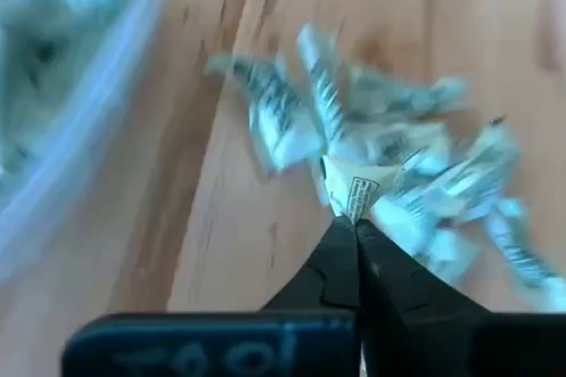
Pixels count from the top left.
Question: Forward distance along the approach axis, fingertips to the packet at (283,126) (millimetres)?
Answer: Approx. 42 mm.

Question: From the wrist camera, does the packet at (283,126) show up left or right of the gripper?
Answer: Left.

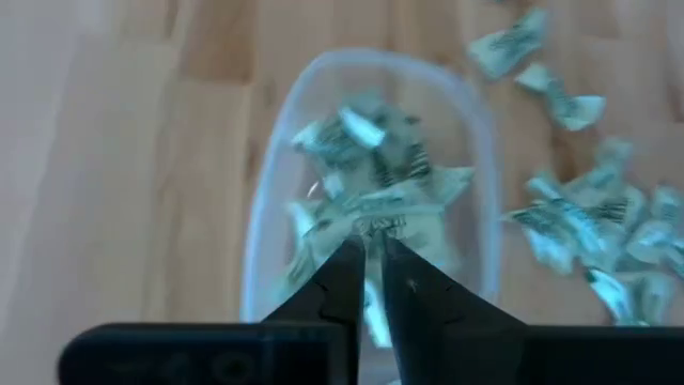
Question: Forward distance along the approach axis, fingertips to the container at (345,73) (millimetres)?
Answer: Approx. 120 mm.

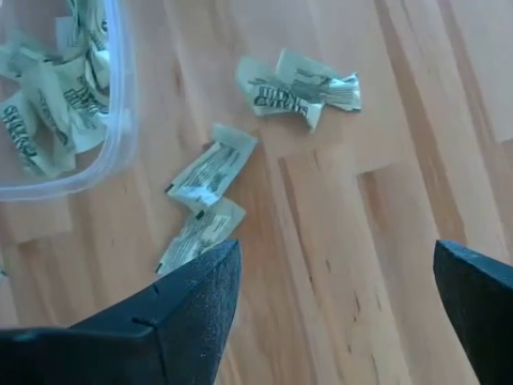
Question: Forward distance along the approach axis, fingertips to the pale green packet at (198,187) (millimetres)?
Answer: Approx. 102 mm.

